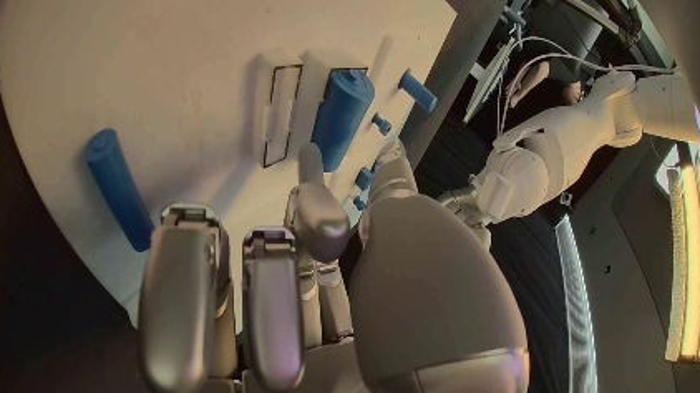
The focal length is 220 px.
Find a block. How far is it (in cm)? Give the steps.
Location: (342, 116)
Edges: (317, 111), (361, 125)
Apparent span = √((361 − 317)² + (125 − 111)²) = 46 px
Real span ≈ 3.0 cm
Depth = focal length × real span ÷ apparent span = 220 × 3.0 ÷ 46 = 14.3 cm
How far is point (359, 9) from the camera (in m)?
0.13
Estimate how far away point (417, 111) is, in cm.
38.7
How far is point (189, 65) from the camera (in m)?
0.07
